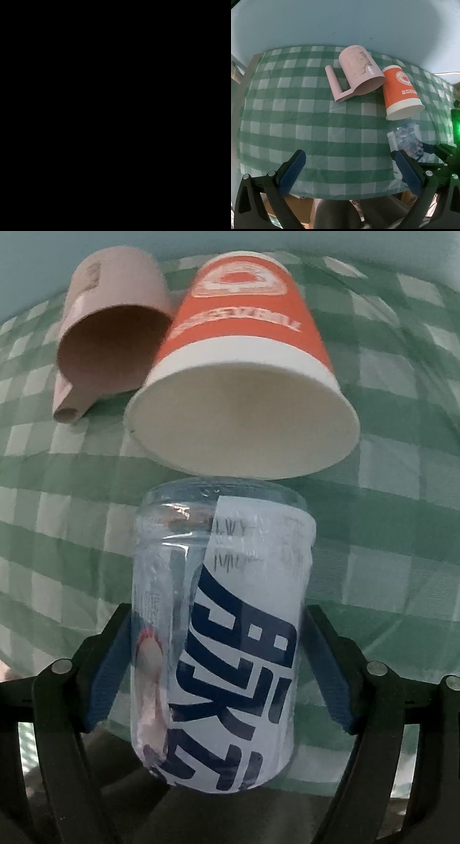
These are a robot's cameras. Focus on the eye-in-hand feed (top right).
* **depth at point (311, 127):** 21 cm
* **depth at the orange paper cup seen at (401, 91):** 18 cm
* **depth at the pink mug seen at (359, 72):** 18 cm
* **depth at point (377, 58):** 27 cm
* **depth at point (388, 81):** 20 cm
* **depth at point (437, 85):** 29 cm
